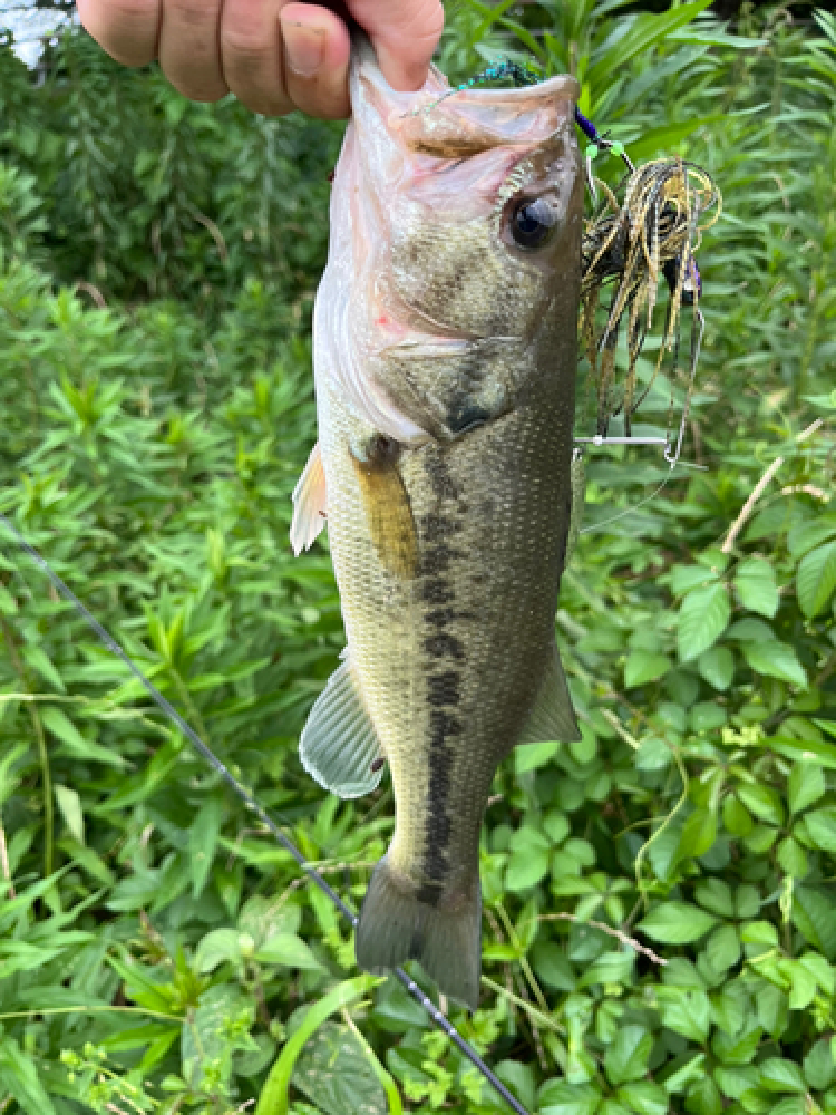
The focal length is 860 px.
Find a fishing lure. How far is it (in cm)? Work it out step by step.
Position in the image: (634, 268)
Endpoints: (536, 72), (674, 464)
Span in the image = sqrt((674 - 536)^2 + (464 - 72)^2) = 416 px
Actual span ≈ 11.5 cm
Distance = focal length * actual span / span in the image = 860 * 11.5 / 416 = 23.8 cm
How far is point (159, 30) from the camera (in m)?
0.245
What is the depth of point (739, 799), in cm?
35.5
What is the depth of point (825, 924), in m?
0.342
